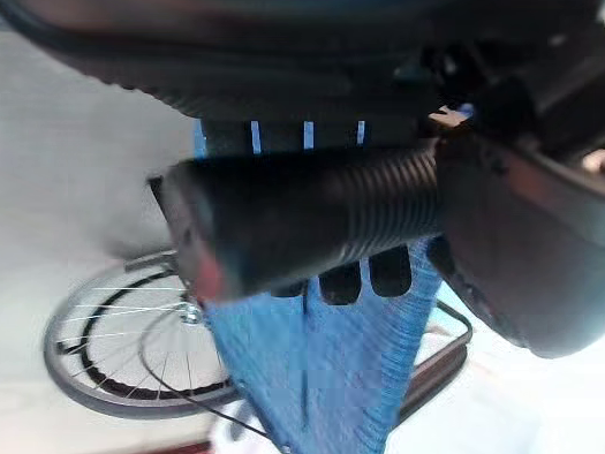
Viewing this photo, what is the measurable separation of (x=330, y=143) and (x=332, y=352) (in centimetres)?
24.1

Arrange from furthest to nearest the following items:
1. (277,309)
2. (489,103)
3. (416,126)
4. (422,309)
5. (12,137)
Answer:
(12,137), (277,309), (422,309), (416,126), (489,103)

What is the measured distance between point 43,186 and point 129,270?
24.4 cm

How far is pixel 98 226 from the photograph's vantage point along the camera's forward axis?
2.617ft

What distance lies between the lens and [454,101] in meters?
0.065

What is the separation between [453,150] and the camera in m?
0.069

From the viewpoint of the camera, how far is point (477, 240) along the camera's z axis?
71mm

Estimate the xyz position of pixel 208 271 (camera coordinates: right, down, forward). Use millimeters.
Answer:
(-19, 9, 71)

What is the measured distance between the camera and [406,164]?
80mm

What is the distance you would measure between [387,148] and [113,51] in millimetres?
58

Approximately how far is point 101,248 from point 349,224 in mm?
886

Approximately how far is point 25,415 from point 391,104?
1.117 m

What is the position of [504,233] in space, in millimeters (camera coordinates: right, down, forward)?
(37, 1, 64)

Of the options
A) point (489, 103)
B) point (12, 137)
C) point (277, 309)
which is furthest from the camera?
point (12, 137)

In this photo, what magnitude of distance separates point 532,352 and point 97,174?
33.58 inches

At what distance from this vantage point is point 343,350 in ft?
0.916

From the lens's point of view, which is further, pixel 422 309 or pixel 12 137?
pixel 12 137

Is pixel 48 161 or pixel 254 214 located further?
pixel 48 161

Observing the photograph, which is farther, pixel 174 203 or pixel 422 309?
pixel 422 309

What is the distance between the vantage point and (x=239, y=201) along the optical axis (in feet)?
0.221

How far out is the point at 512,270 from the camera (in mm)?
65

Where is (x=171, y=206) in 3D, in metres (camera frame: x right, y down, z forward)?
(-0.028, -0.004, 0.076)

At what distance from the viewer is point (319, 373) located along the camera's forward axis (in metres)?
0.325
